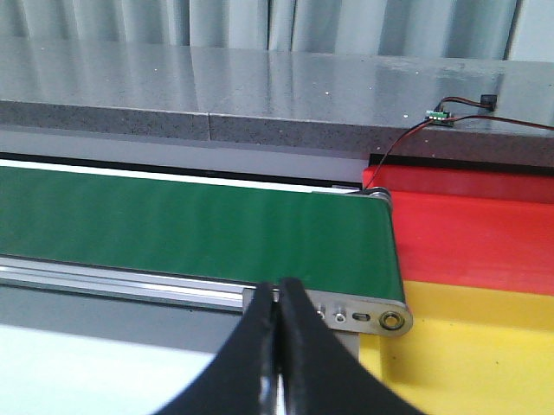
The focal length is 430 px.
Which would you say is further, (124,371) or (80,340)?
(80,340)

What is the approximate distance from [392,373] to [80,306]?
0.865ft

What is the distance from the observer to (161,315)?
0.364 m

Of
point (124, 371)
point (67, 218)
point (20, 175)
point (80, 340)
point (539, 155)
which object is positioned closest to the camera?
point (124, 371)

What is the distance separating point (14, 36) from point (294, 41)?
780 millimetres

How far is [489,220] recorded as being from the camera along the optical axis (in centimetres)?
51.2

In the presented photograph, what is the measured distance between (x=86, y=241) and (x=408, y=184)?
1.331 ft

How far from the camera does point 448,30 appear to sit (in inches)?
40.91

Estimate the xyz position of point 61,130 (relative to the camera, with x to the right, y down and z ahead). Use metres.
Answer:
(-0.315, -0.100, 0.638)

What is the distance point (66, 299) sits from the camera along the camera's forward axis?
14.98 inches

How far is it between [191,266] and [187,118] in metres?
0.317

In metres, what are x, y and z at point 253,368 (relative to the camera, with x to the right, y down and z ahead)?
(-0.004, 0.029, 0.073)

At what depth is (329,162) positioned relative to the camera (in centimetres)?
58.9

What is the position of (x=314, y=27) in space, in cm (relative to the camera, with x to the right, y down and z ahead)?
(10.3, -43.6, 109.7)

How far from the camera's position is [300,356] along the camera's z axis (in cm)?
7.7

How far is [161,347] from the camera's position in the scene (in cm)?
33.4

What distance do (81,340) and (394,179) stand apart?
414 mm

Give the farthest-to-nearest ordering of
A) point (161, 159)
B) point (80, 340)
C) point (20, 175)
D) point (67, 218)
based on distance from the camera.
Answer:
1. point (161, 159)
2. point (20, 175)
3. point (67, 218)
4. point (80, 340)

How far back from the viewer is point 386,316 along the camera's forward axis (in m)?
0.284

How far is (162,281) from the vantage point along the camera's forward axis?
304 millimetres

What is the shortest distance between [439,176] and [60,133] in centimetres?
54.6

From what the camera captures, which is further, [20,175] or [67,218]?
[20,175]

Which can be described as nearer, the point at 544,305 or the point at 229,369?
the point at 229,369
